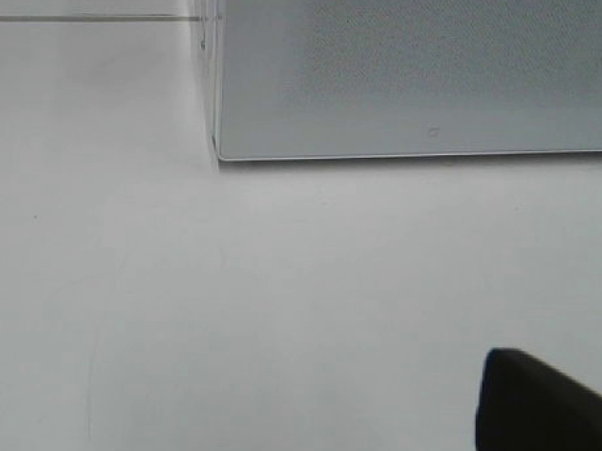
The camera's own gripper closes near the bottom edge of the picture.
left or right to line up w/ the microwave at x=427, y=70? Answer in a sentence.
From the hand's current position, the microwave at x=427, y=70 is to the right.
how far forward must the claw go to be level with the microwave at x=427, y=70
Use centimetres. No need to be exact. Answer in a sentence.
The approach depth from the fingertips to the microwave at x=427, y=70 is about 40 centimetres.
